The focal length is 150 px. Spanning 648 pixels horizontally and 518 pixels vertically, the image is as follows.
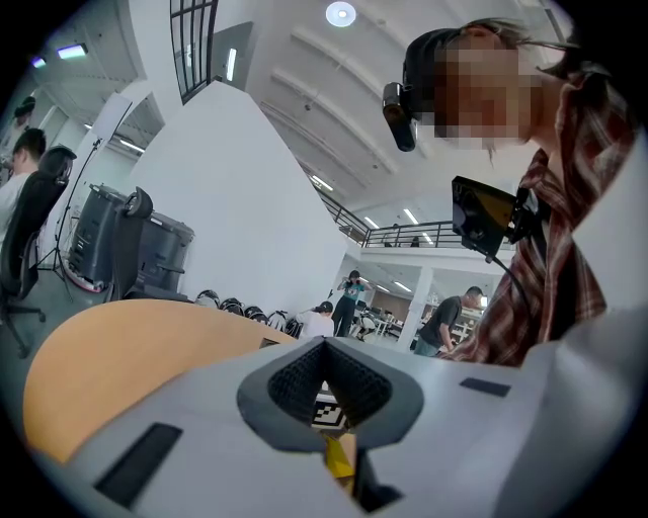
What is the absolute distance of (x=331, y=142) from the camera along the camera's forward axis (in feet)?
20.599

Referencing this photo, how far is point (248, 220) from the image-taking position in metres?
2.228

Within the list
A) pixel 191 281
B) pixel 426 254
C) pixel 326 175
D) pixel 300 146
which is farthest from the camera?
pixel 326 175

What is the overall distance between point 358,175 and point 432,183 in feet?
12.824

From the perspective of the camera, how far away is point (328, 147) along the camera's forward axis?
653.9cm

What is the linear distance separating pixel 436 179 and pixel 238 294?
23.025 feet

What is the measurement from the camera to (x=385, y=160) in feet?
19.071

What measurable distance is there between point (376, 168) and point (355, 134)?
2012 millimetres

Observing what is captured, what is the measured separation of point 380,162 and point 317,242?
19.784 ft

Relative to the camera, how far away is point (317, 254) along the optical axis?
2959 mm

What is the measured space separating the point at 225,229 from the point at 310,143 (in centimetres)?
738.9

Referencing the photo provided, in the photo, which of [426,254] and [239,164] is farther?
[426,254]

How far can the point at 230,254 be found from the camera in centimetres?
210.1

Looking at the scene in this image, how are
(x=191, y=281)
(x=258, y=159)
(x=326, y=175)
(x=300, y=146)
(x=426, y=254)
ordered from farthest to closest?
1. (x=326, y=175)
2. (x=300, y=146)
3. (x=426, y=254)
4. (x=258, y=159)
5. (x=191, y=281)

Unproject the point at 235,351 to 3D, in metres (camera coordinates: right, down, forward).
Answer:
(-0.351, 0.362, 0.506)

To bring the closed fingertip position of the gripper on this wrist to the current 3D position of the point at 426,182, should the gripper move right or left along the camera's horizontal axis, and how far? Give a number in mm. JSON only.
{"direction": "right", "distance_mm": 4001}

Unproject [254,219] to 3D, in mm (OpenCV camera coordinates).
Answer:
(-1104, -668, 2277)

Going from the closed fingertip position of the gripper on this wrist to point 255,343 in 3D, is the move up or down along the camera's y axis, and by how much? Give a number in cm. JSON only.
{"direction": "down", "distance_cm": 33.8}

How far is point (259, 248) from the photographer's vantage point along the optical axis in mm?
2340

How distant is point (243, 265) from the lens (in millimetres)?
2210

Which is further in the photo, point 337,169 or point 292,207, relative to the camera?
point 337,169

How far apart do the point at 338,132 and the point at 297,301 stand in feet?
23.682

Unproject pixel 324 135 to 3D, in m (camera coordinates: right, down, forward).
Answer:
(0.034, -5.976, 6.056)

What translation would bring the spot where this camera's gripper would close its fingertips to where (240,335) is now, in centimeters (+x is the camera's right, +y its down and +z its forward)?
(-40.3, 30.2, 52.1)

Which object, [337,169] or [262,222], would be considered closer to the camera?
[262,222]

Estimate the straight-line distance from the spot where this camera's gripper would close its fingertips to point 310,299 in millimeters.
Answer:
2915

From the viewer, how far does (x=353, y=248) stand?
593.4cm
